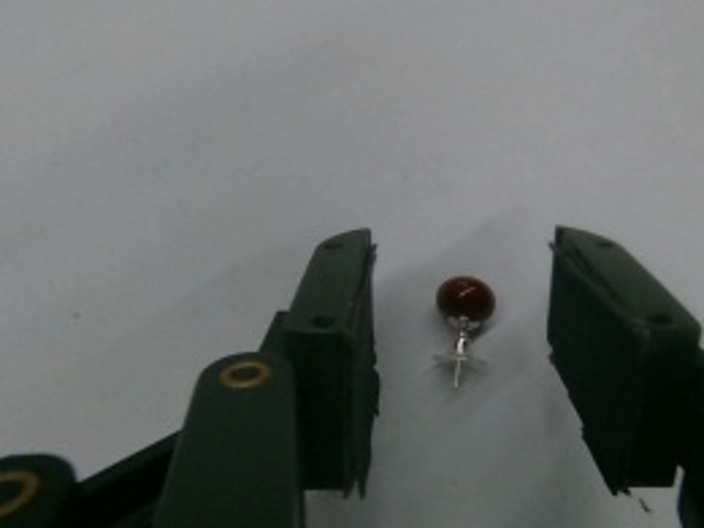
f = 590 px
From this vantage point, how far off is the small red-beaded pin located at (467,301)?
The small red-beaded pin located at (467,301) sits about 0.11m away.

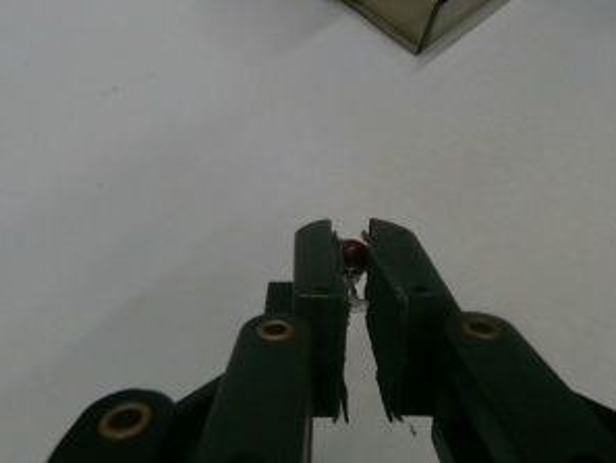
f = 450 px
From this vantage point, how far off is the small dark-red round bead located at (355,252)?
The small dark-red round bead located at (355,252) sits about 0.09m away.

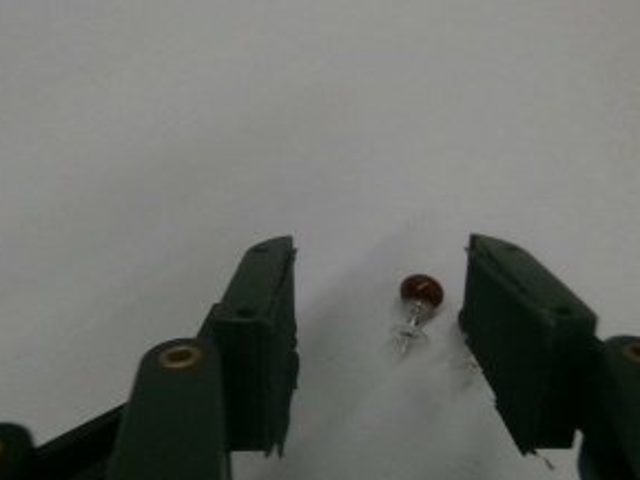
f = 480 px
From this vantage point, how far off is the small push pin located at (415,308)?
The small push pin located at (415,308) sits about 0.13m away.

